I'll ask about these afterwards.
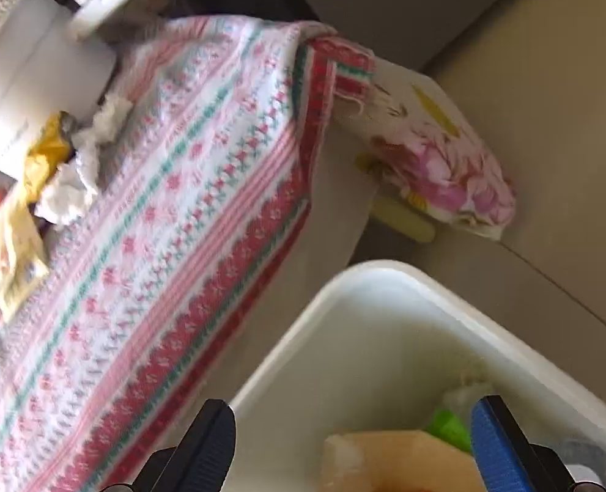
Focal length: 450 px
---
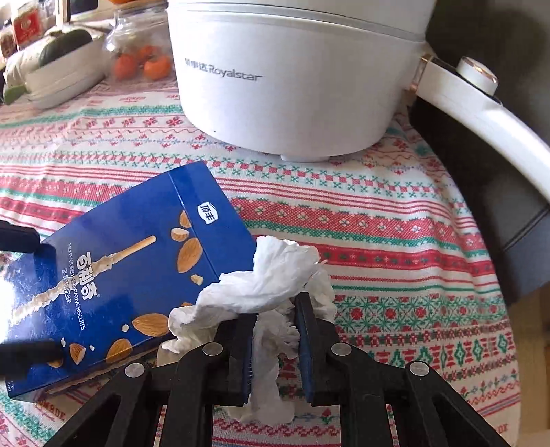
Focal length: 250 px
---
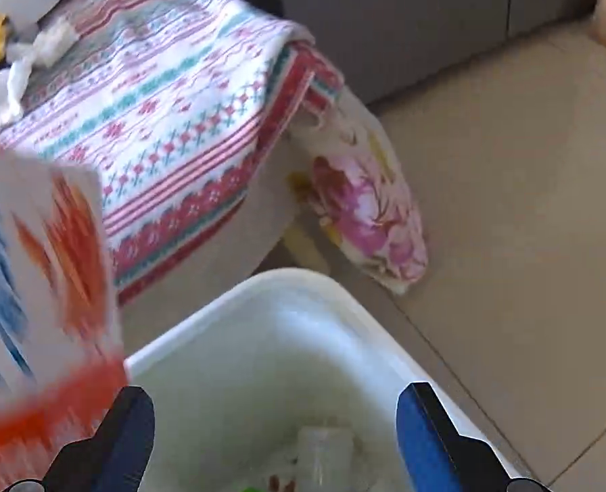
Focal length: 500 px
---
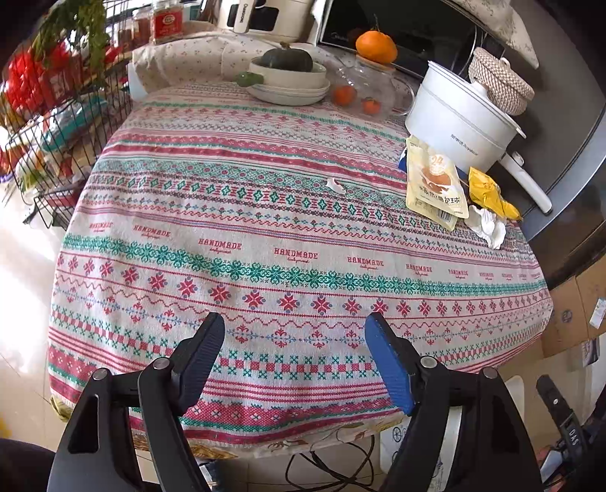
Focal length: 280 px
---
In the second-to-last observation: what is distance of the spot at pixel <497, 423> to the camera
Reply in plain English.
The spot at pixel <497, 423> sits about 468 mm away.
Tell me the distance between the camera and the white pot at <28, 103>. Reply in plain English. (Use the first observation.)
About 434 mm from the camera.
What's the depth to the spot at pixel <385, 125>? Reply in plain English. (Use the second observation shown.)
Approximately 205 mm.
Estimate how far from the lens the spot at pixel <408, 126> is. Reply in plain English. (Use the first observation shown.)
Close to 343 mm.
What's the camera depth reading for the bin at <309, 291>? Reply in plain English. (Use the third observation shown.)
It's about 286 mm away.
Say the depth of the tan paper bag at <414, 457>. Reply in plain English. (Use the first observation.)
The tan paper bag at <414, 457> sits about 327 mm away.
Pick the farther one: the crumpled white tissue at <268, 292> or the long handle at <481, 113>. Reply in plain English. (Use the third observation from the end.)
I think the long handle.
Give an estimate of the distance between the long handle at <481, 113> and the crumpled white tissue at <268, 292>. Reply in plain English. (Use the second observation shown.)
approx 188 mm
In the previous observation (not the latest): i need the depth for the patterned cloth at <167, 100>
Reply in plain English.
320 mm, roughly.
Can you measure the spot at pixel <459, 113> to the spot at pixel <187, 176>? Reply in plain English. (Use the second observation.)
Close to 196 mm.
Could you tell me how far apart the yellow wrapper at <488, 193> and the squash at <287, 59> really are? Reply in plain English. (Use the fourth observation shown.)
roughly 436 mm
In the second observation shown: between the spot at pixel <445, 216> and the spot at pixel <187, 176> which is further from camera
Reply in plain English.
The spot at pixel <445, 216>.
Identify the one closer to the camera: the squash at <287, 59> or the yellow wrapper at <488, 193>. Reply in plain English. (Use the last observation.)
It's the yellow wrapper.
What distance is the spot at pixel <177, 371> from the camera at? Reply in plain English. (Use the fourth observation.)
Around 64 mm.
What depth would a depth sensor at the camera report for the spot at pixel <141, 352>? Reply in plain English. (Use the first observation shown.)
That's 276 mm.
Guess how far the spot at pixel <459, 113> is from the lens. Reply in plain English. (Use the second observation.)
I'd estimate 139 mm.
